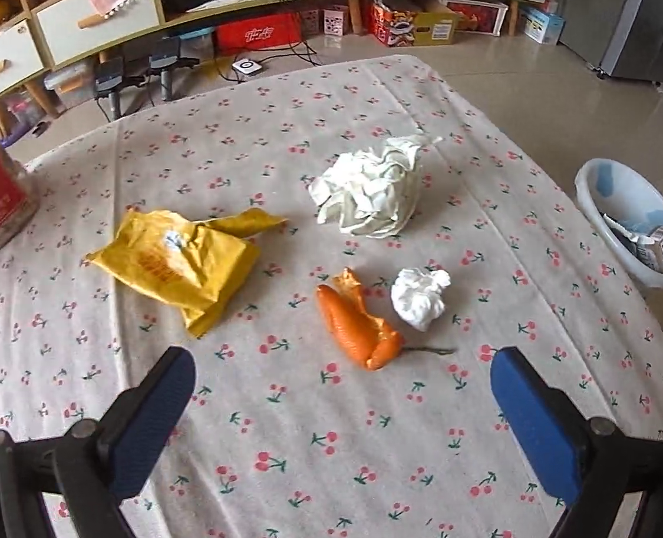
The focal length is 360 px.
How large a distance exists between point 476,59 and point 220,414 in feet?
4.341

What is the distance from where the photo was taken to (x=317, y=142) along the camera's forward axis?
12.57 inches

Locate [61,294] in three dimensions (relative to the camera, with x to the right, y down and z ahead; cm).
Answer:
(-21.9, 2.4, 23.4)

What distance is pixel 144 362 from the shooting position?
215 millimetres

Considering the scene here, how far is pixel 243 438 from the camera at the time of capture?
0.645ft

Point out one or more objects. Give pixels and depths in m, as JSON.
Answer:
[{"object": "orange peel", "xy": [356, 324], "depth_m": 0.218}]

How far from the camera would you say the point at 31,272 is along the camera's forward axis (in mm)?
243

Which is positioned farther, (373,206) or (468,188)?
(468,188)

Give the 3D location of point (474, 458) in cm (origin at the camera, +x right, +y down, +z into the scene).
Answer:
(8.6, 11.7, 18.8)

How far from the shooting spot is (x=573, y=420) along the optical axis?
0.223 ft

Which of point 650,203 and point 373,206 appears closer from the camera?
point 373,206

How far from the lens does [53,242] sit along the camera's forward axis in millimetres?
259

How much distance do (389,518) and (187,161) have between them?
327mm

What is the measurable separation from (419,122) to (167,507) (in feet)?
1.267

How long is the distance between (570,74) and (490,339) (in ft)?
4.872

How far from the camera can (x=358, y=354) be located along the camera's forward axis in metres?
0.214

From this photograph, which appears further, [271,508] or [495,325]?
[495,325]

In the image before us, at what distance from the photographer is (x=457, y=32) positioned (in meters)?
1.163
